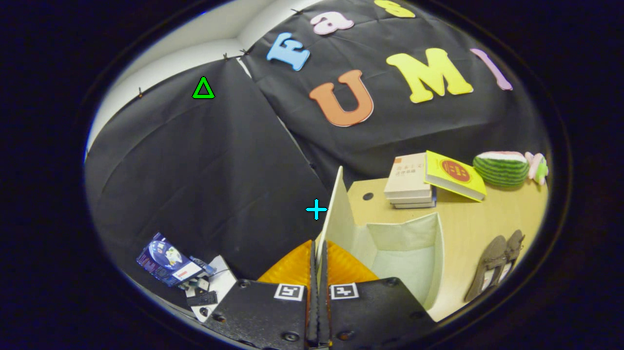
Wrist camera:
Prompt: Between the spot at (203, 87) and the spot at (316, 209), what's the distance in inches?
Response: 48.3 inches

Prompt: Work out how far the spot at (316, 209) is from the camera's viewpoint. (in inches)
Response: 41.2 inches

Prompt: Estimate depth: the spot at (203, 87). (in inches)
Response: 24.4 inches

